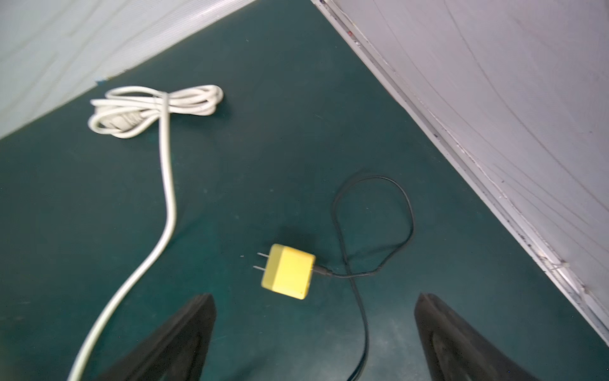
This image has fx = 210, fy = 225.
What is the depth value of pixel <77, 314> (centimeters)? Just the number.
25

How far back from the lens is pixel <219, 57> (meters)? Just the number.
0.34

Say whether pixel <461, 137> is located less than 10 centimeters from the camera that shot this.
No

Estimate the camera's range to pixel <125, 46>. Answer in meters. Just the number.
0.33

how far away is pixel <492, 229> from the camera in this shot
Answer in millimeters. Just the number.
241

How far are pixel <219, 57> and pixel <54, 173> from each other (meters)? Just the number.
0.28

